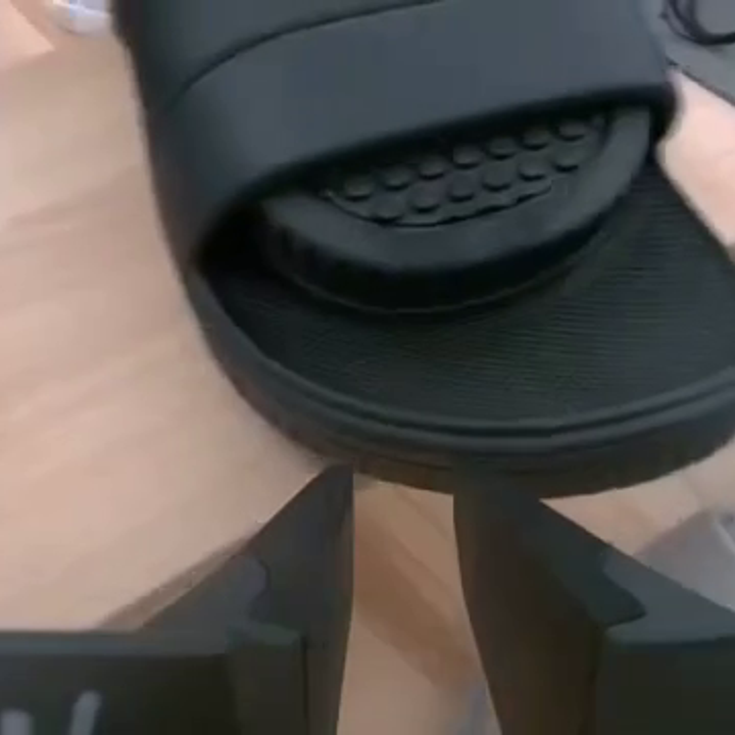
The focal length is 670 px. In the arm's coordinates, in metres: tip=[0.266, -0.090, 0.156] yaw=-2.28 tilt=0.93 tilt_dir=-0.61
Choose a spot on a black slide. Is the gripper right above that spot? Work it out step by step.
Black slide: pixel (474, 303)
Where the gripper would land: (438, 663)
Offset right in the image ≈ 0.013 m
Offset up in the image ≈ 0.037 m
Image right, in the arm's axes = (cos(yaw), sin(yaw)) = (cos(-2.28), sin(-2.28)) = (-0.651, -0.759)
Image up, in the arm's axes = (-sin(yaw), cos(yaw)) = (0.759, -0.651)
Move = offset right × image right + offset up × image up = 0.013 × (-0.651, -0.759) + 0.037 × (0.759, -0.651) = (0.020, -0.034) m
Goal = tip + move = (0.266, -0.090) + (0.020, -0.034) = (0.286, -0.124) m
Length of the move = √(0.020² + (-0.034)²) = 0.039 m
Lined up (within 0.02 m)? 0.039 ≥ 0.02, so no
